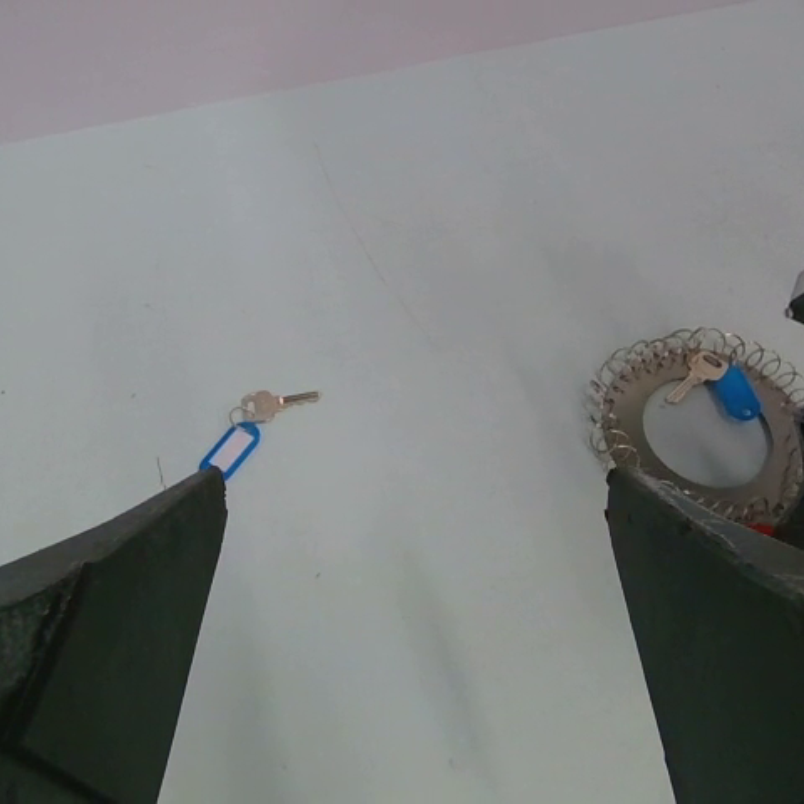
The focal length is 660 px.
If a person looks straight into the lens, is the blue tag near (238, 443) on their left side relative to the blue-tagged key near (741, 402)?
No
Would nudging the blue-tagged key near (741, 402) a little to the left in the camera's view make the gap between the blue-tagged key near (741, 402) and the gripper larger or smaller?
Smaller
